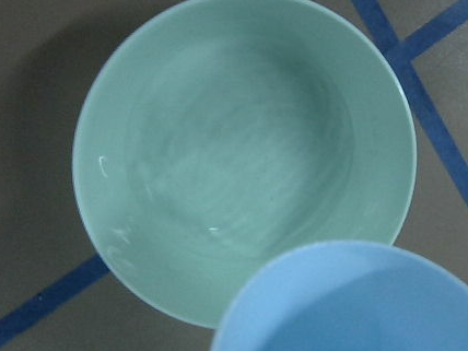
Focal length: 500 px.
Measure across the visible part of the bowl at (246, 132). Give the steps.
Real span ~ 11.7 cm
Edges: (82, 219), (392, 72)
Span in pixels = sqrt((392 - 82)**2 + (219 - 72)**2) = 343 px
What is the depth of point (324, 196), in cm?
21.9
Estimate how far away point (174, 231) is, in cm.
21.2
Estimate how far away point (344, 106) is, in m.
0.21
